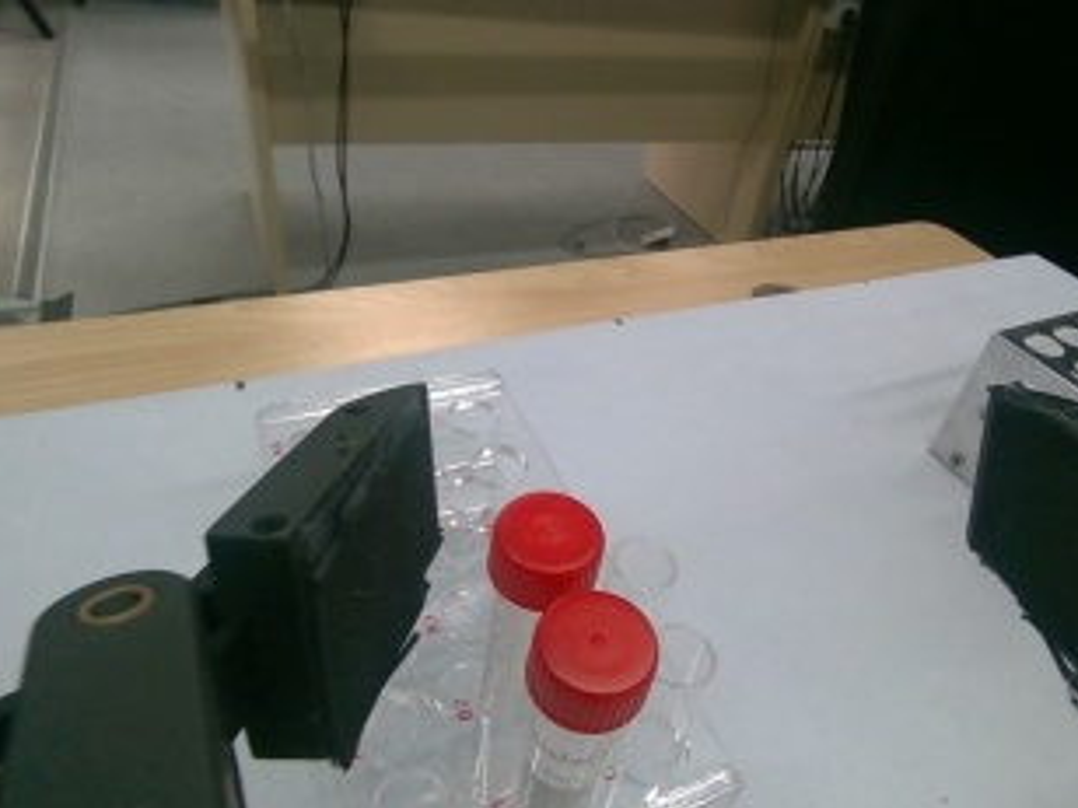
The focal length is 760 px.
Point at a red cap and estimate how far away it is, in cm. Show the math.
Location: (593, 655)
Edge pixels: (569, 729), (614, 596)
Span in the image = √((614 - 569)² + (729 - 596)²) = 140 px
True span ≈ 2.2 cm
Distance from the camera = focal length · true span / span in the image = 760 · 2.2 / 140 = 11.9 cm
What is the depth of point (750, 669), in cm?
27.2
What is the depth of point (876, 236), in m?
0.652
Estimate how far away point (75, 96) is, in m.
2.203
